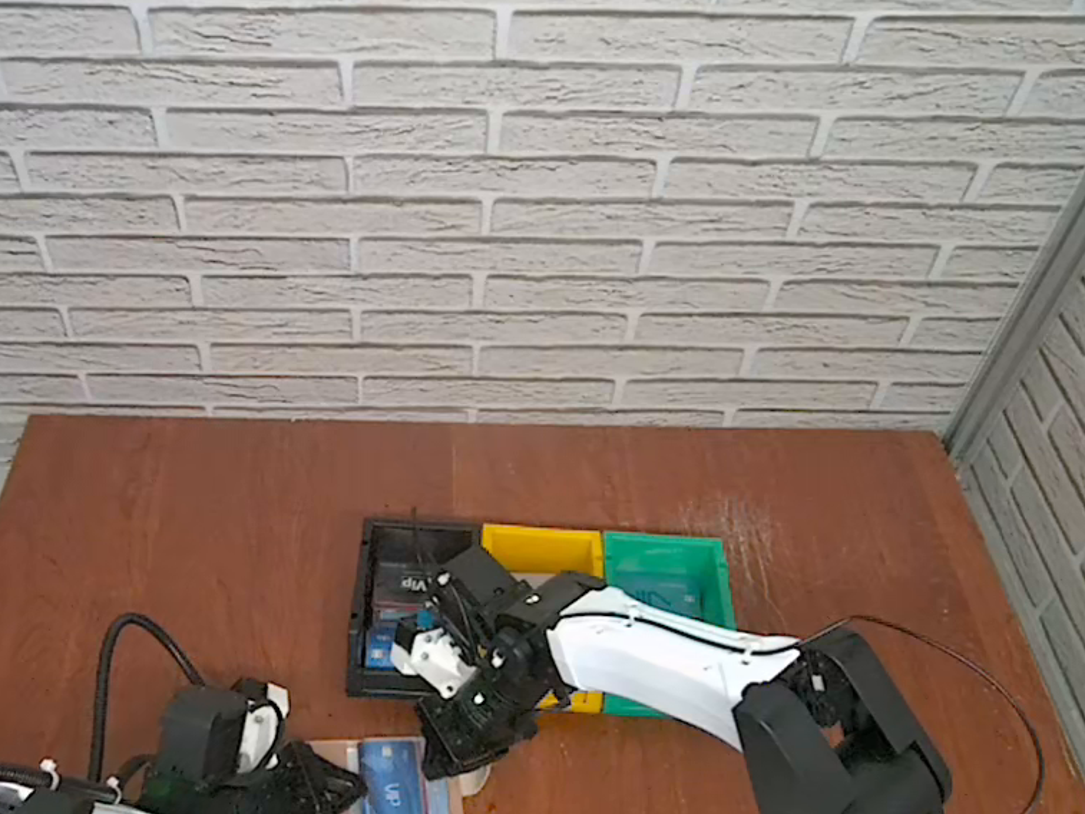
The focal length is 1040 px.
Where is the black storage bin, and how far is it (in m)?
(397, 562), 1.096 m
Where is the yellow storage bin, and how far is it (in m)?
(566, 551), 1.043 m
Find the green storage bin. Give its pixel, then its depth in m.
(681, 571), 1.186 m
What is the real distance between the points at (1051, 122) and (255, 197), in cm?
77.2
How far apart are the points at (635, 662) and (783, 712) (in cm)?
12.5
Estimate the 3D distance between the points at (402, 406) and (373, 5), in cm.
46.8
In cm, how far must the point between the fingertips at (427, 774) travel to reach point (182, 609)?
31.9
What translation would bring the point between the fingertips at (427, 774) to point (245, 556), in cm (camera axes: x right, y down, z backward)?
-19.8, -19.8, -17.9
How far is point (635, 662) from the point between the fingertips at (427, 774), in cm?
34.2
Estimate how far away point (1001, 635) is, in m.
1.079
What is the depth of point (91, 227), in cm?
106.6
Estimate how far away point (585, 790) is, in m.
0.962
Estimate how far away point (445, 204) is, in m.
1.057
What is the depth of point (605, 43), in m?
0.930
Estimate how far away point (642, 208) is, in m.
1.065
